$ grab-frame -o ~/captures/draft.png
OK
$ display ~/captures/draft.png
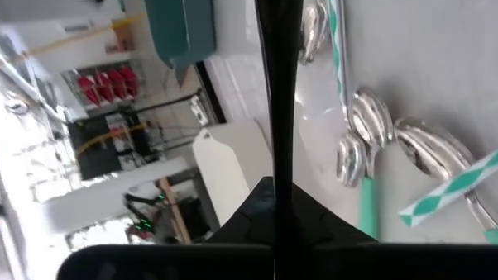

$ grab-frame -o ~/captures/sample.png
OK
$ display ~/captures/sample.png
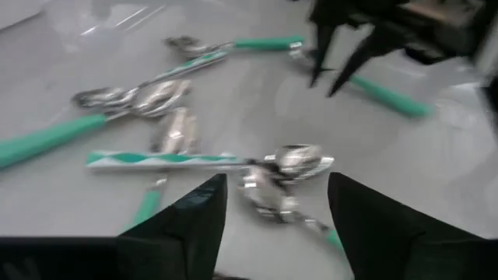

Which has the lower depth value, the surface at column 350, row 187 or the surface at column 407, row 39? the surface at column 350, row 187
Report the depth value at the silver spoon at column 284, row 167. 8.6 inches
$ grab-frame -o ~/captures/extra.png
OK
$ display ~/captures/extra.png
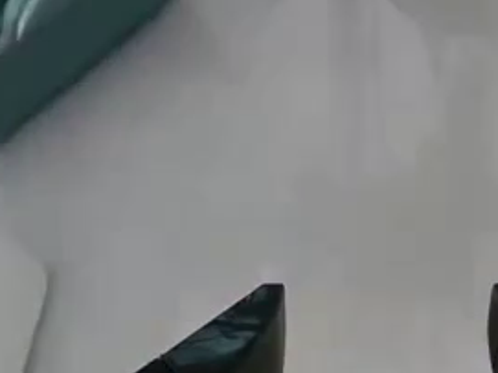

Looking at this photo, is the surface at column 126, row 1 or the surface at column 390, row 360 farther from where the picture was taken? the surface at column 126, row 1
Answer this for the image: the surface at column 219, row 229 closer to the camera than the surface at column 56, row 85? yep
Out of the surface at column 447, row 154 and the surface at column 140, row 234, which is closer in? the surface at column 447, row 154
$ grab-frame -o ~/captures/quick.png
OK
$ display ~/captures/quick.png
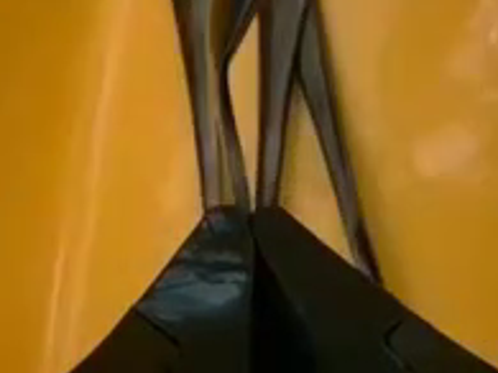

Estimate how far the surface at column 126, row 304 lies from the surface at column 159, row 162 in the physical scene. 1.4 inches
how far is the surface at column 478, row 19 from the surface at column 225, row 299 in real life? 4.3 inches
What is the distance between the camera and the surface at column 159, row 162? 7.6 inches
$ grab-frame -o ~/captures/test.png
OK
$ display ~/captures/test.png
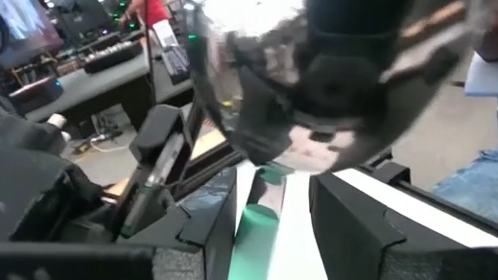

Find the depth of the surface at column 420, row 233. 2.5 inches
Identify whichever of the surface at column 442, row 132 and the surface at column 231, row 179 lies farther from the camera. the surface at column 442, row 132
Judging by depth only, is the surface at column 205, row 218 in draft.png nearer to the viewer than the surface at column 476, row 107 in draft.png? nope
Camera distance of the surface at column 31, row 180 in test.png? 4.7 inches
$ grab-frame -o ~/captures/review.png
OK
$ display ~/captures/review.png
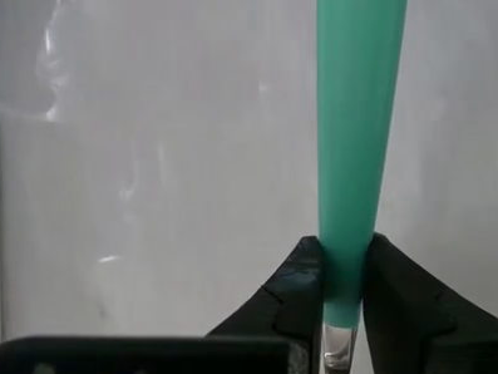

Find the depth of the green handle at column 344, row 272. 3.6 inches
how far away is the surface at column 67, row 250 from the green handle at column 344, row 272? 8.2 inches
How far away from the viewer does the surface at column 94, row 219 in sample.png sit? 7.1 inches
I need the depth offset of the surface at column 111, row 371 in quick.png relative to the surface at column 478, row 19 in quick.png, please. -4.0 inches
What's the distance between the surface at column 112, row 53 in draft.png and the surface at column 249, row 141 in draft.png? 195.0 inches
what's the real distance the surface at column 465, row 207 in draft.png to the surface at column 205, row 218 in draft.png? 106.6 inches
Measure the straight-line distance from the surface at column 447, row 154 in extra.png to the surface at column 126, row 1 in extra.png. 8.7 inches
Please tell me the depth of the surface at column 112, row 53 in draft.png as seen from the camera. 178.0 inches
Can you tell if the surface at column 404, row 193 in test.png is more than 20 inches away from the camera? nope
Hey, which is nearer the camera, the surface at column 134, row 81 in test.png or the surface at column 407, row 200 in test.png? the surface at column 407, row 200 in test.png
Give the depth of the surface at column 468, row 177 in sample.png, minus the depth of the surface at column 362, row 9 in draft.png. 2.9 inches
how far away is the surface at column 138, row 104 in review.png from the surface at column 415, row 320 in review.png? 8.2 inches
